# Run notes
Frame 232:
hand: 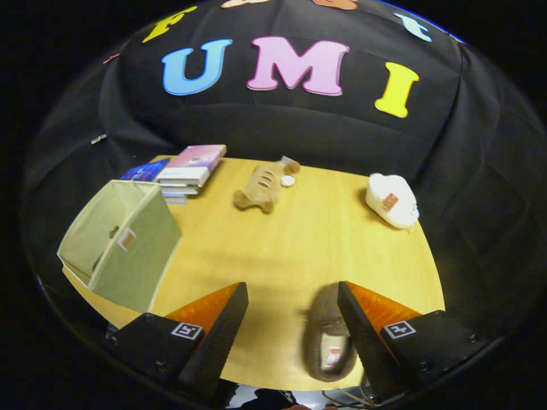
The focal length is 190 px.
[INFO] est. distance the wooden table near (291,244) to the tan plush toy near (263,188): 0.19 m.
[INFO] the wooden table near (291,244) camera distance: 0.41 m.
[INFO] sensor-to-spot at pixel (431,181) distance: 0.69 m.
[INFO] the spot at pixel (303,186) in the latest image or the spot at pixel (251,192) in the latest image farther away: The spot at pixel (303,186) in the latest image.
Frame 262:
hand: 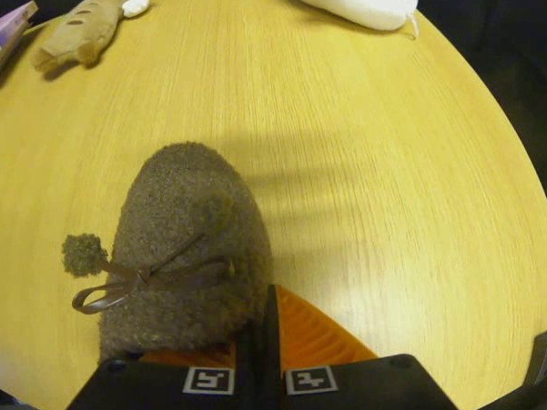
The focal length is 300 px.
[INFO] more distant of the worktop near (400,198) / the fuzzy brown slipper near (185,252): The worktop.
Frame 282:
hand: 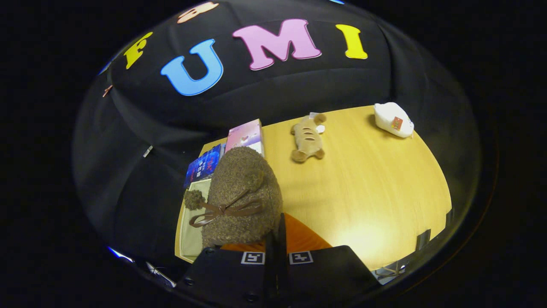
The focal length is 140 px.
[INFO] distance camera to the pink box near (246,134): 0.56 m.
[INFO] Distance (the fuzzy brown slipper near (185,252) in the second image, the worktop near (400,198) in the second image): 0.16 m.
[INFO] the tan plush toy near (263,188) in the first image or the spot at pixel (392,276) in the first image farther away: The tan plush toy near (263,188) in the first image.
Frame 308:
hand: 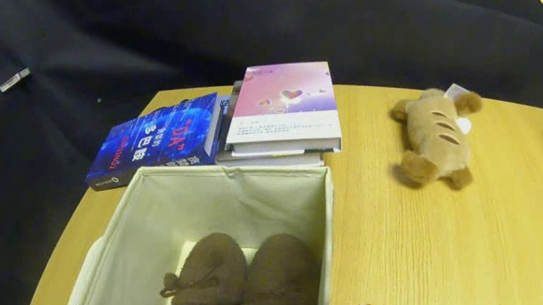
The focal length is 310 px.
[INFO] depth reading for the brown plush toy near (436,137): 0.42 m.
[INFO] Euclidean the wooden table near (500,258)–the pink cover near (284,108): 0.40 m.
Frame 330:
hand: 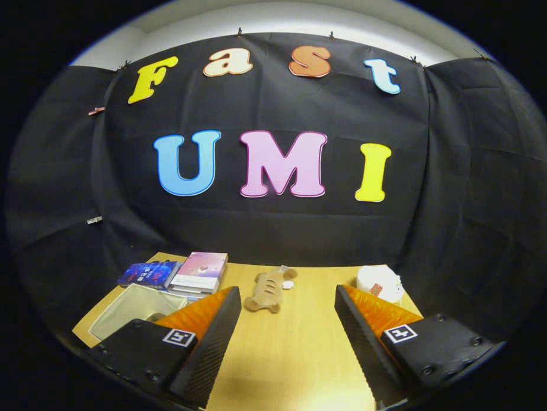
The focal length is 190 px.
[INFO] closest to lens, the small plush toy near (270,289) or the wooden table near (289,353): The wooden table.
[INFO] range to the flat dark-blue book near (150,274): 0.62 m.
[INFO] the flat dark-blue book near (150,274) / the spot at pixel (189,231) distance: 0.32 m.
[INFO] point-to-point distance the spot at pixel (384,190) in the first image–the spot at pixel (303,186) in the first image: 0.26 m.
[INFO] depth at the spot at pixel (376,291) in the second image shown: 0.19 m.
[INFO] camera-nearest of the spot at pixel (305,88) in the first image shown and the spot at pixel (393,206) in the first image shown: The spot at pixel (393,206) in the first image shown.
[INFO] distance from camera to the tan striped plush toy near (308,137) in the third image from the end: 0.48 m.
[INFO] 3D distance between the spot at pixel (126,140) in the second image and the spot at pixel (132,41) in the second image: 0.22 m.
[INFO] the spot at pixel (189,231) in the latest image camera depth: 0.89 m.
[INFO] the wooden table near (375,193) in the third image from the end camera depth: 0.33 m.
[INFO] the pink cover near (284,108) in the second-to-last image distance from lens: 0.46 m.
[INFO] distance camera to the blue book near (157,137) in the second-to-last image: 0.54 m.
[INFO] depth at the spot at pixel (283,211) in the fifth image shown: 0.84 m.
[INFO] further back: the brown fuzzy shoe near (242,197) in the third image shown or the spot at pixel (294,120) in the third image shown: The spot at pixel (294,120) in the third image shown.
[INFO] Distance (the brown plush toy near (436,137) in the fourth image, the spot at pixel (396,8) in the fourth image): 0.37 m.
